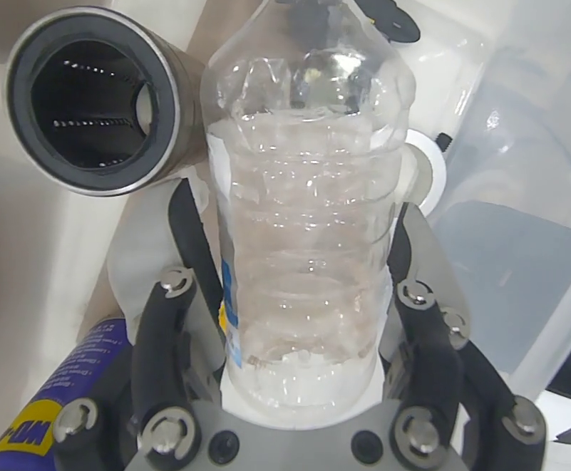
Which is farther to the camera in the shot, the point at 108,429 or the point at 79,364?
the point at 79,364

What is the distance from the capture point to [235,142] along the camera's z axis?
81 millimetres

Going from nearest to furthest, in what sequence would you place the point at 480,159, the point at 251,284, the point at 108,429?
1. the point at 108,429
2. the point at 251,284
3. the point at 480,159

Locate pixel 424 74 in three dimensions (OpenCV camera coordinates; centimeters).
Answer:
(6.6, -7.6, 15.3)

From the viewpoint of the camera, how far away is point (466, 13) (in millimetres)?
142

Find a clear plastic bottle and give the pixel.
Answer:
[305,186]

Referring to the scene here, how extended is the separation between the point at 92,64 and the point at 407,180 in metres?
0.14

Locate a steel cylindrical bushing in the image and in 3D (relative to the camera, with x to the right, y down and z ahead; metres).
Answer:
[95, 99], at (-0.063, -0.045, 0.109)

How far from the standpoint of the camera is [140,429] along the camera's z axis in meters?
0.07

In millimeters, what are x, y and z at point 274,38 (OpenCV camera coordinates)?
(-3, -46, 76)

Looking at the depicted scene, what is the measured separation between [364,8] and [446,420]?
0.14m

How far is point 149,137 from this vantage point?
9.5cm

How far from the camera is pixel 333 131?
79 millimetres

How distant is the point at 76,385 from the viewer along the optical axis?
148mm

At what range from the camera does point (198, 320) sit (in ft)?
0.31

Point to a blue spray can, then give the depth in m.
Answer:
[38, 428], 0.128 m

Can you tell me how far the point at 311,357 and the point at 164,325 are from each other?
0.05m

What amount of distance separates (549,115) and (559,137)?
0.01 meters

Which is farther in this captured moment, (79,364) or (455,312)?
(79,364)

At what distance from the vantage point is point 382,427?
0.210 ft
